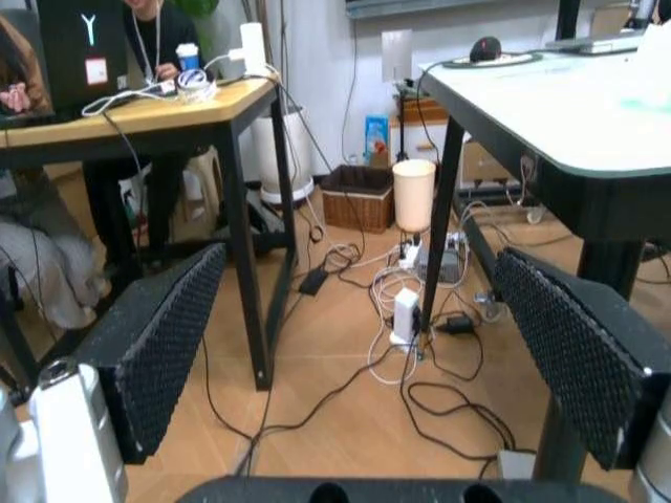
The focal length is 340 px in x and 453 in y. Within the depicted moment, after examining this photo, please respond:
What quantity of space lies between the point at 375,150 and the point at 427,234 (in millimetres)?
703

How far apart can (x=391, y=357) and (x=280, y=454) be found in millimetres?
488

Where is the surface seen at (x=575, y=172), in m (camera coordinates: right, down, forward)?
(0.182, -0.047, 0.254)

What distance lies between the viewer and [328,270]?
1.788 m

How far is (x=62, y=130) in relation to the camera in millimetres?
920

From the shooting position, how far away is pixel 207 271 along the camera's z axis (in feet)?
0.373

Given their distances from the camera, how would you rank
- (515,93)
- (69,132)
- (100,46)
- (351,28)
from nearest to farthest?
(515,93)
(69,132)
(100,46)
(351,28)

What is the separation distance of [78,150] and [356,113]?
2004 mm

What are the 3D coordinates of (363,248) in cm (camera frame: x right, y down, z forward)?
(16.7, -2.8, 194.2)

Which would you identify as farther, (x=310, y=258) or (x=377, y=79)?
(x=377, y=79)

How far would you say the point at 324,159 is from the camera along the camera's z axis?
2.756 meters

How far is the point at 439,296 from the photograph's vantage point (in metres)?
1.538

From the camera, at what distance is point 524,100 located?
434mm

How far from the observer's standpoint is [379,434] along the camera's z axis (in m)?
1.055

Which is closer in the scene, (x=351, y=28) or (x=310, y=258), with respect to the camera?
(x=310, y=258)

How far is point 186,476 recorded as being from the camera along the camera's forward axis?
1005 mm

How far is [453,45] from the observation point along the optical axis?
2.410 m

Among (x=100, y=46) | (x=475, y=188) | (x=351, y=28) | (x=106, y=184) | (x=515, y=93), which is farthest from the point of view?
(x=351, y=28)

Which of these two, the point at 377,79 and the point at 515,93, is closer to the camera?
the point at 515,93

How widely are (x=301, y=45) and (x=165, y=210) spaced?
4.560 feet

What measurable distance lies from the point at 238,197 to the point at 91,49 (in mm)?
622

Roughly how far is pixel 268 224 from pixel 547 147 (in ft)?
5.660

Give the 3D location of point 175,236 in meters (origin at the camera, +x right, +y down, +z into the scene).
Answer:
(-0.930, -0.085, 1.981)
